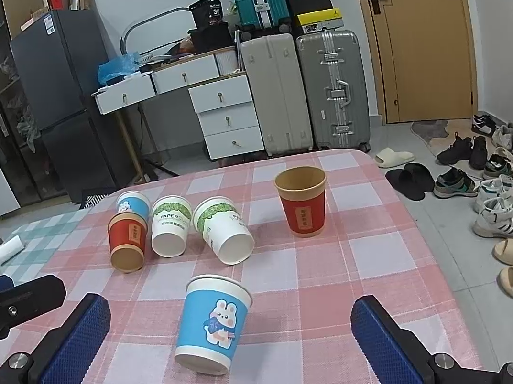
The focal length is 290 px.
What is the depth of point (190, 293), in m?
0.29
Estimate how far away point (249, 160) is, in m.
1.84
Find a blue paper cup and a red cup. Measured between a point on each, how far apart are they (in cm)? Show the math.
Blue paper cup: at (215, 306), depth ≈ 26.8 cm
Red cup: at (292, 181), depth ≈ 41.8 cm
Difference in the image plane ≈ 17.1 cm
Depth difference = 41.8 − 26.8 = 15.0 cm
Straight-line distance = √(difference in the image plane² + depth difference²) = √(17.1² + 15.0²) = 22.7 cm
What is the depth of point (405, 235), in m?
0.36
